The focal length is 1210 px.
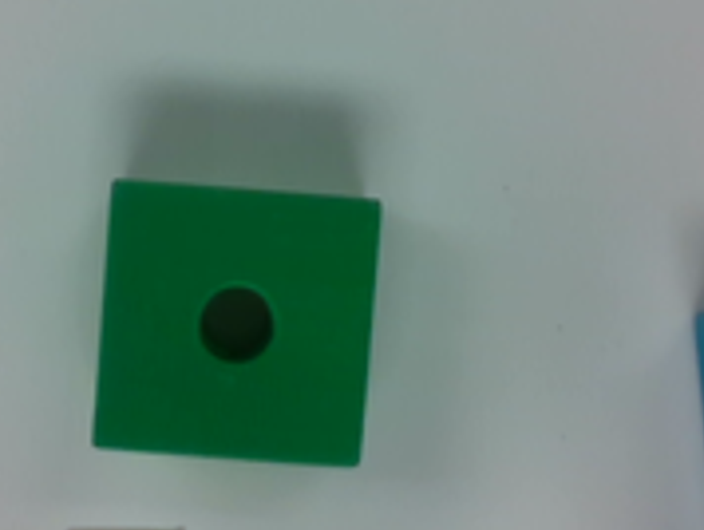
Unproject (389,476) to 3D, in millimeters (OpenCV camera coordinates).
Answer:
(9, 52, 301)

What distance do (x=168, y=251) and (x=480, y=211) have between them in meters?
0.080

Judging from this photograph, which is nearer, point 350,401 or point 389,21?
point 350,401

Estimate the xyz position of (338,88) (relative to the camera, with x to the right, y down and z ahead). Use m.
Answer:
(-0.003, -0.043, 0.294)

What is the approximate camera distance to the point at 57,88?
0.287 meters

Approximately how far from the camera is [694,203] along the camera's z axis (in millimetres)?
303

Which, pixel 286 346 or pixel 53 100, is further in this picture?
pixel 53 100

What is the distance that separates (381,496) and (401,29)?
0.114 m

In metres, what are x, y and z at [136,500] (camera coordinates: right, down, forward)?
(-0.053, 0.057, 0.295)

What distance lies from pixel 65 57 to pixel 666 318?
15.9 cm

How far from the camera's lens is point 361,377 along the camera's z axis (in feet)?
0.881

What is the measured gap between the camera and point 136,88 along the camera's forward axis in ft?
0.948

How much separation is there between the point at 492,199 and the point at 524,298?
0.025 metres

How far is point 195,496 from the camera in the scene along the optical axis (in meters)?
0.297

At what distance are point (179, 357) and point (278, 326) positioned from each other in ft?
0.075

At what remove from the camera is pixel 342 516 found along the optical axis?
30.0cm

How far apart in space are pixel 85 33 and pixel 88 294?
63 millimetres

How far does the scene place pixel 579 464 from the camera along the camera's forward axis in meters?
0.305

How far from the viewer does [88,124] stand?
0.946ft

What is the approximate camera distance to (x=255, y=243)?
26.5cm

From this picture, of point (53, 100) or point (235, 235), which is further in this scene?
point (53, 100)
